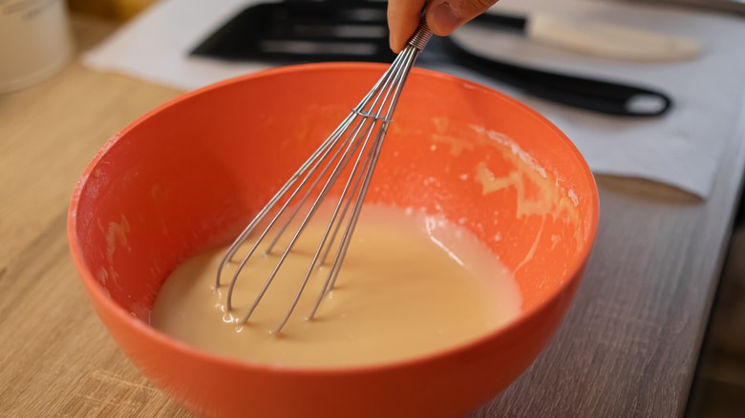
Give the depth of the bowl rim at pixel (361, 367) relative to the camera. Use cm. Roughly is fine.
It's roughly 46 cm from the lens.
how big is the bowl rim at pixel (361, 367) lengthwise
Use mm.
219 mm.
